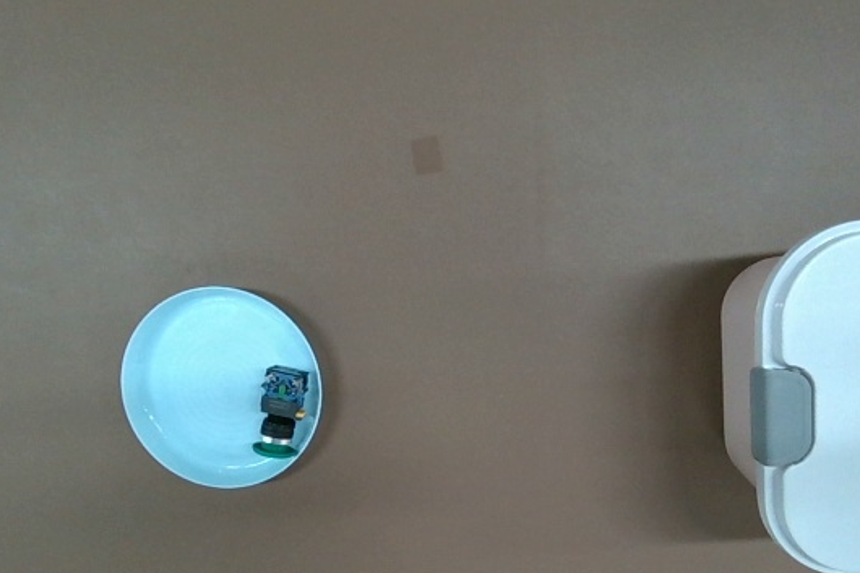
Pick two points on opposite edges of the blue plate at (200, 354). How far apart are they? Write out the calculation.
True size ≈ 18.6 cm
Edge pixels: (152, 456), (290, 318)
Size in pixels = √((290 - 152)² + (456 - 318)²) = 195 px
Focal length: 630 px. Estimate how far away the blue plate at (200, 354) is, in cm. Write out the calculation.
Depth = focal length × true size / size in pixels = 630 × 18.6 / 195 = 60.1 cm
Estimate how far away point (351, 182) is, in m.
0.549
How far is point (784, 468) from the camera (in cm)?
41.4
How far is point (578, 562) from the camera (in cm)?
59.2
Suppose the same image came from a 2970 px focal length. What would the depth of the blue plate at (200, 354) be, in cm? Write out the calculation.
Depth = focal length × true size / size in pixels = 2970 × 18.6 / 195 = 283.3 cm
